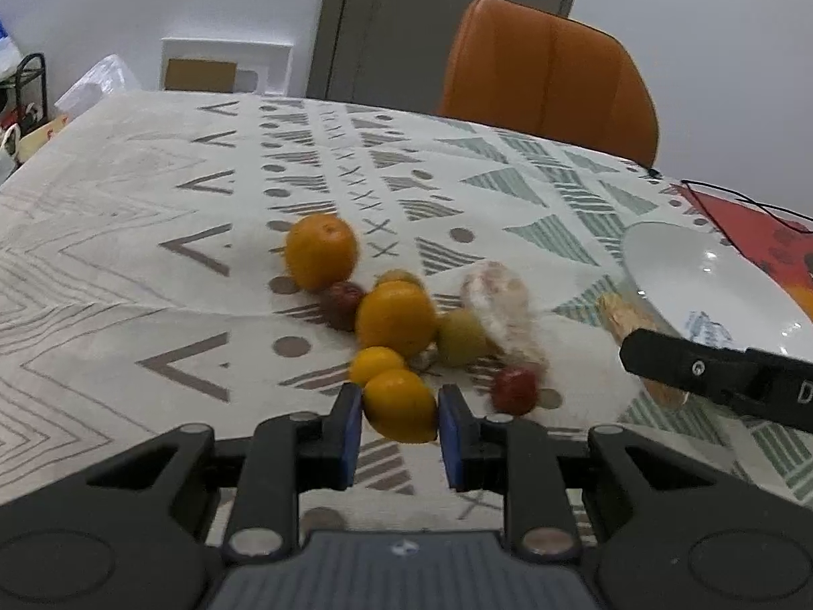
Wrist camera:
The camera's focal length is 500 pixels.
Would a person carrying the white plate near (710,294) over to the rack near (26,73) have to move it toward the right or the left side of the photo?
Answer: Left
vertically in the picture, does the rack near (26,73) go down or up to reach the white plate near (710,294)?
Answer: Down
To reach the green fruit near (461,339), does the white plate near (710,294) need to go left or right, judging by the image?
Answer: Left
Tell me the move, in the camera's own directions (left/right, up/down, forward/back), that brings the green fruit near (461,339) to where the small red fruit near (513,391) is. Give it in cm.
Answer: 2.2 cm to the right, 2.2 cm down and 1.9 cm back
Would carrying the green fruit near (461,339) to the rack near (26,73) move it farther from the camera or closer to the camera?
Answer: Farther
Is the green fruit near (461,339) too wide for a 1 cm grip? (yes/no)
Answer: Yes
